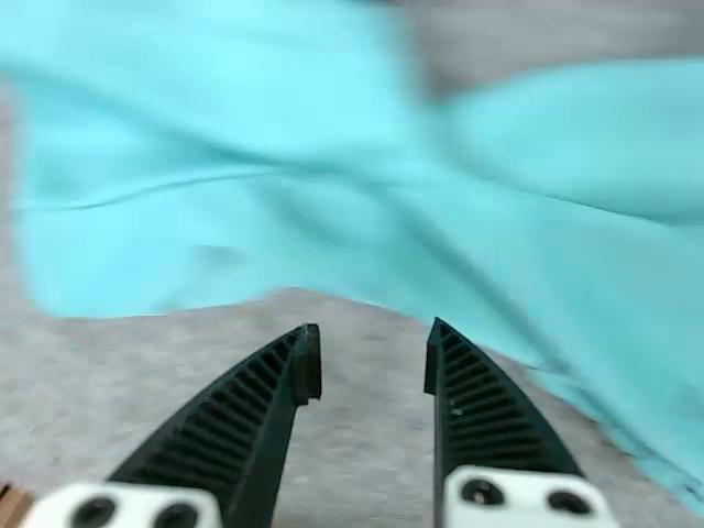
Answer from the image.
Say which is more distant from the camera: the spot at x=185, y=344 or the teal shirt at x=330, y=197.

the spot at x=185, y=344

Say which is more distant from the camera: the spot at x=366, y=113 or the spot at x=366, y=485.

the spot at x=366, y=485

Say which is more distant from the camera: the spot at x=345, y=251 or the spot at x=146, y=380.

the spot at x=146, y=380

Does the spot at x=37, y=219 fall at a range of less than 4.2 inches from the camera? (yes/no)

no

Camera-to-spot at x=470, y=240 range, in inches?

7.2 inches

